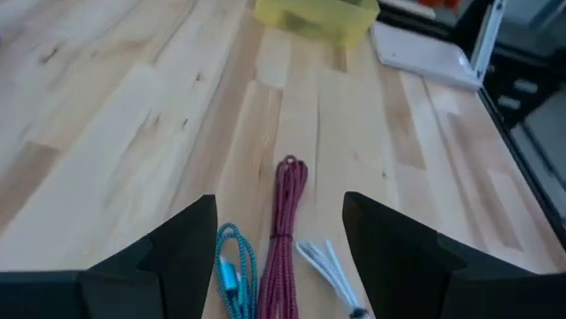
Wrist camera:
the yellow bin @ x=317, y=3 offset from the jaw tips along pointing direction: 41 cm
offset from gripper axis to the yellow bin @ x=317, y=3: Right 8 cm and up 10 cm
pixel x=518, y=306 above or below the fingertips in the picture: Below
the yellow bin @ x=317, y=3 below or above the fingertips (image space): Above
